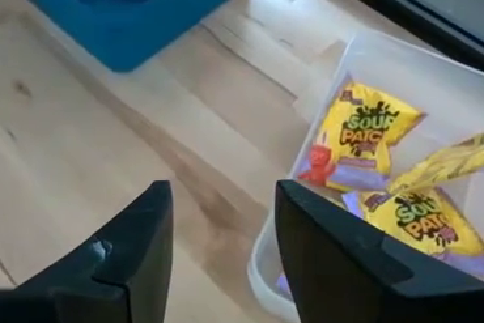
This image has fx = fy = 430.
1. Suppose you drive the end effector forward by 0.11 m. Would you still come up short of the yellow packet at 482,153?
Yes
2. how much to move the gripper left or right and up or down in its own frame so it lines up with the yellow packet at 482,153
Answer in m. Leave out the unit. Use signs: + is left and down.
-0.158, 0.045
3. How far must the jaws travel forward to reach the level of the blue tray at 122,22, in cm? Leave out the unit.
19.1
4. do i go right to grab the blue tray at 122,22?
No
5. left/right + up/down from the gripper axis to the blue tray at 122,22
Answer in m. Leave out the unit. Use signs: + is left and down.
0.059, -0.023
